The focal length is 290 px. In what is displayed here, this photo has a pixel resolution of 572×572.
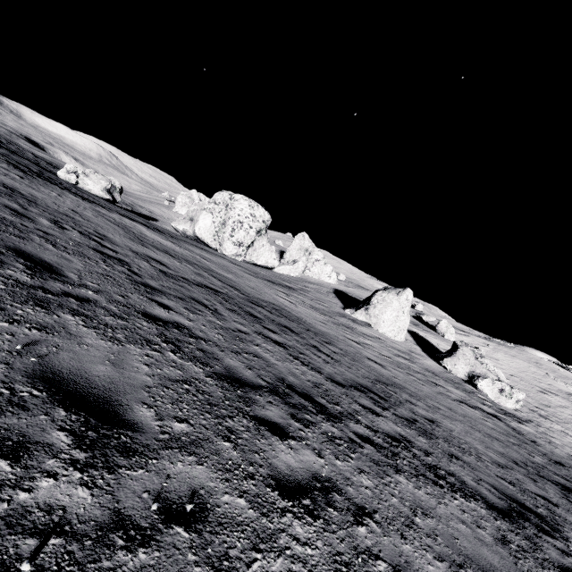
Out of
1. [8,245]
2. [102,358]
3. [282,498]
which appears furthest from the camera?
[8,245]

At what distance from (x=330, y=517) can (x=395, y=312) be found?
2431 cm

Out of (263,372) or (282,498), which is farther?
(263,372)

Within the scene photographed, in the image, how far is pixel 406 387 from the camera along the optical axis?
1255cm

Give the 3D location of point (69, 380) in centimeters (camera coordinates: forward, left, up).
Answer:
(301, 228, -99)

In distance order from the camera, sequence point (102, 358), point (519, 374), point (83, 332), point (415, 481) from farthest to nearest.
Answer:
point (519, 374) > point (415, 481) > point (83, 332) > point (102, 358)

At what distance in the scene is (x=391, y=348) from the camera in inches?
843

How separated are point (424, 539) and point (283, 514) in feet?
7.06

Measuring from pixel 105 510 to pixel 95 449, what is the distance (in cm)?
57

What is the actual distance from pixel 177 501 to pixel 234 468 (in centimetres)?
78

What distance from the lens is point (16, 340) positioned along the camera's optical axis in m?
3.18

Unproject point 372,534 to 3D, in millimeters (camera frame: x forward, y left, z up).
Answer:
(3197, -964, -2773)

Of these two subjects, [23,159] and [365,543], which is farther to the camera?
[23,159]

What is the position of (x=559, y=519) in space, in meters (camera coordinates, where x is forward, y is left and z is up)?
(7.03, -6.71, -5.75)

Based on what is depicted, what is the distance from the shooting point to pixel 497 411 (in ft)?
58.0

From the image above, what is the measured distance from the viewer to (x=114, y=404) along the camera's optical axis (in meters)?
3.01

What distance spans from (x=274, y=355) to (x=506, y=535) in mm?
5448

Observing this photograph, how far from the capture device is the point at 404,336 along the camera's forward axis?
25969 mm

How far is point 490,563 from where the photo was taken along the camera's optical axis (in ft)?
12.7

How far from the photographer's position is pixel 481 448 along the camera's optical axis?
9.55 m

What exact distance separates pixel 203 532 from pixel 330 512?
1.58m

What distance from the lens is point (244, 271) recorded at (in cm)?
2498

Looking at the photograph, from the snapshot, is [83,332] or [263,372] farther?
[263,372]
